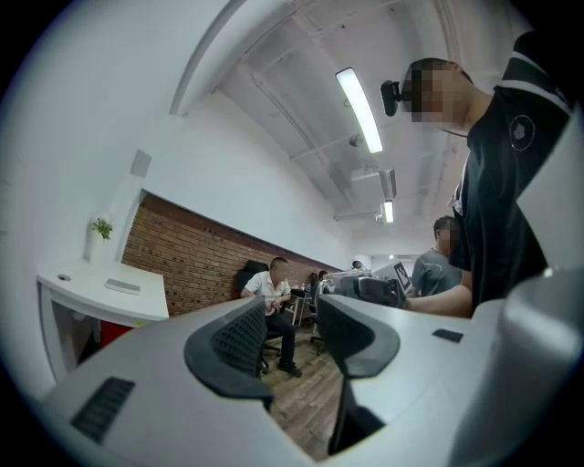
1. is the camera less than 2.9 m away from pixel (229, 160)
Yes
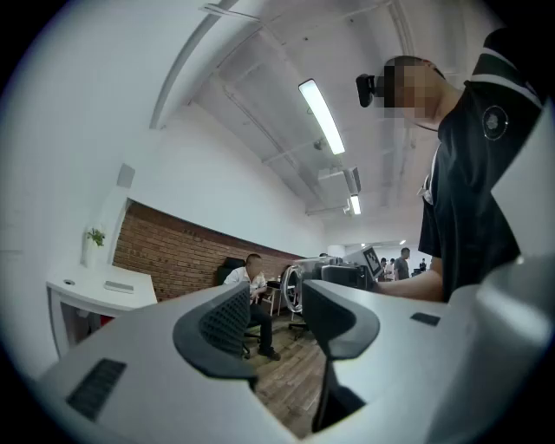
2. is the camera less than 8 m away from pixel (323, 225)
Yes
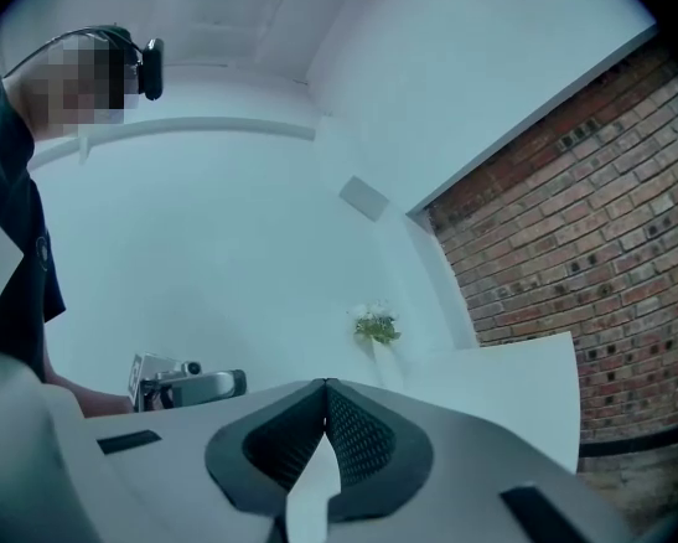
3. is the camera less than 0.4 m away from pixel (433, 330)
No
